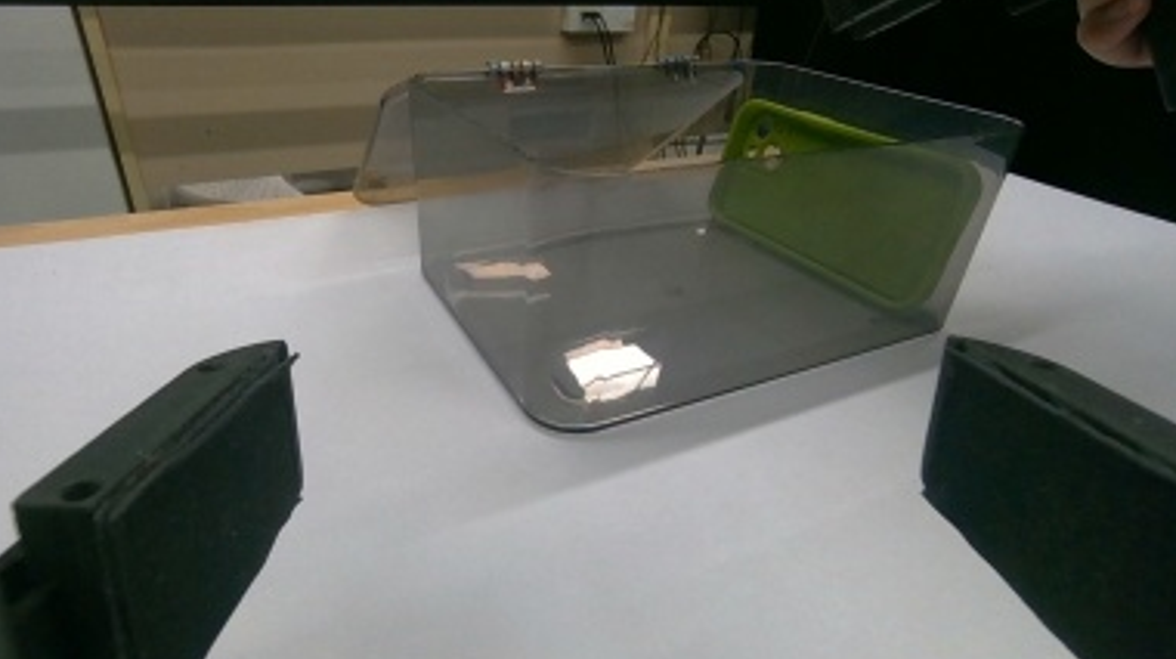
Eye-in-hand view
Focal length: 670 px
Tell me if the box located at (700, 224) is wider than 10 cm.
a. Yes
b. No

a

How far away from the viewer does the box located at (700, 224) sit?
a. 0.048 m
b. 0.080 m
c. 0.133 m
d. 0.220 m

d

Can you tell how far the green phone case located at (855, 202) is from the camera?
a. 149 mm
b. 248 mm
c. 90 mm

b

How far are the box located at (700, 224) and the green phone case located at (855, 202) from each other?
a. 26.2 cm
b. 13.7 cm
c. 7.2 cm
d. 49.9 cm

c

